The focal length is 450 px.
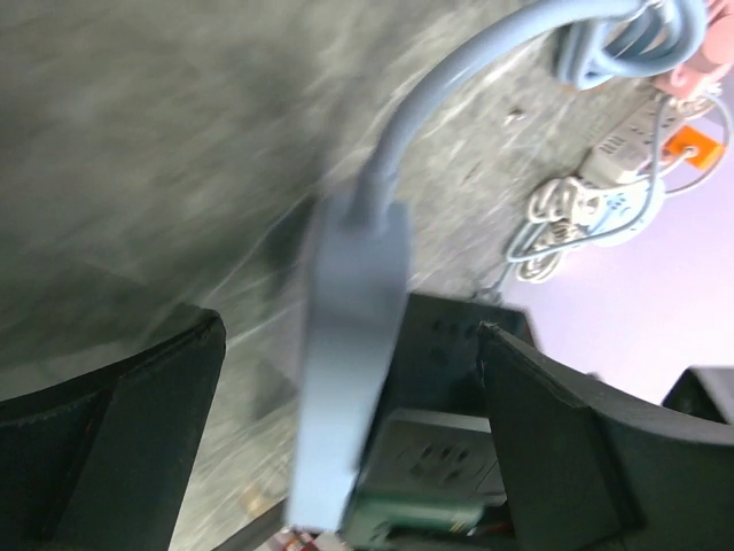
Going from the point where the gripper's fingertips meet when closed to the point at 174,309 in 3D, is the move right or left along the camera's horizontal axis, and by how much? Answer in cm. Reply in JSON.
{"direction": "left", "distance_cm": 4.9}

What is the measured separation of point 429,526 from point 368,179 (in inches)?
6.40

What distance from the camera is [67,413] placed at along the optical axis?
7.5 cm

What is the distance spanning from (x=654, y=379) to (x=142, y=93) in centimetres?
85.9

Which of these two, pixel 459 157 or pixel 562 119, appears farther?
pixel 562 119

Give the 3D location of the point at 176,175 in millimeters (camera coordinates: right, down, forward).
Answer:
(-42, -23, 98)

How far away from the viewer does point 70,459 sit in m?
0.075

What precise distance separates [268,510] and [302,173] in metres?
0.446

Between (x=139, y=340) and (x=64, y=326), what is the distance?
0.083ft

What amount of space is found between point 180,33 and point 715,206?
2.842 feet

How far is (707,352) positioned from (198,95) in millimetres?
860

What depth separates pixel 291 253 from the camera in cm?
15.8

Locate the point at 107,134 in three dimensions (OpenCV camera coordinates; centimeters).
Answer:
(-4.7, -2.6, 8.1)

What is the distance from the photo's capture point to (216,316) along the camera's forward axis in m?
0.146

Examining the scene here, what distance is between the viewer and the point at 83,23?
67 mm

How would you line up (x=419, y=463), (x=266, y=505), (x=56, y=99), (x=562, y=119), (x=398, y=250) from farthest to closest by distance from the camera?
(x=266, y=505) > (x=562, y=119) > (x=419, y=463) > (x=398, y=250) > (x=56, y=99)

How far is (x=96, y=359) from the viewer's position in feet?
0.391

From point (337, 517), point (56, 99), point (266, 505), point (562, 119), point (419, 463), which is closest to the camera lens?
point (56, 99)

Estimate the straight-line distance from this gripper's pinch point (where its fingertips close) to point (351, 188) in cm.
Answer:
5.0

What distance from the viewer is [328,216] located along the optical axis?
0.120 m

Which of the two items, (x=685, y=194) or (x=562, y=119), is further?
(x=685, y=194)

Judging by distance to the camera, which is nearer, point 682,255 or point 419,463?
point 419,463

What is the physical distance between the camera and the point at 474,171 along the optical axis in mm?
240

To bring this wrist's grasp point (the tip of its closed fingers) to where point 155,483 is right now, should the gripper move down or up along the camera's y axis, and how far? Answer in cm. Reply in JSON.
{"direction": "down", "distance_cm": 3.0}

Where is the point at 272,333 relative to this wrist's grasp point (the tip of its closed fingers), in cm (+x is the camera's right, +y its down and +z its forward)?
(-3.3, 0.6, 4.1)

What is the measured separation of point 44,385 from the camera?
0.111m

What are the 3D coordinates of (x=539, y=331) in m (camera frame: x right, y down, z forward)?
(0.316, 0.096, 0.812)
